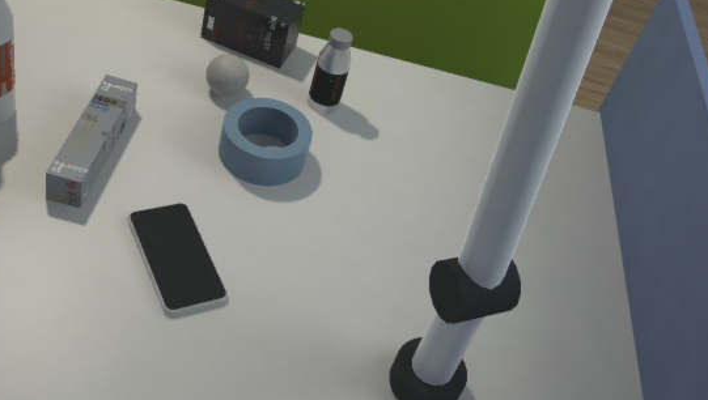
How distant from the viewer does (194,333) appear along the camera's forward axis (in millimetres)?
962

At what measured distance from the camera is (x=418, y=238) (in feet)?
3.702

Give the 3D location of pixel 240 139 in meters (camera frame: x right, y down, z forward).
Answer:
(-0.138, -0.074, 1.107)

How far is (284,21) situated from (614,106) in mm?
514

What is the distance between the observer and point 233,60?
46.99 inches

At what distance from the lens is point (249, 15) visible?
4.097ft

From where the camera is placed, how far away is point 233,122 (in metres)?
1.125

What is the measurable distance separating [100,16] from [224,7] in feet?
0.587

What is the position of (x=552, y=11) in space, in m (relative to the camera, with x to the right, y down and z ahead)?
(0.149, -0.141, 0.662)

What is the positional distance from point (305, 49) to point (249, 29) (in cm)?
10.7

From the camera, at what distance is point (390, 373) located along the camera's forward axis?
0.970 m

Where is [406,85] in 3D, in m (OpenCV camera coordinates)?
(0.078, -0.171, 1.337)

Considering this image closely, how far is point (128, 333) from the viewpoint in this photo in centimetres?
94.5

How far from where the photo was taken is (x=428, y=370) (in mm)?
928

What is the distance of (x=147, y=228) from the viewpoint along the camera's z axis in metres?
1.033
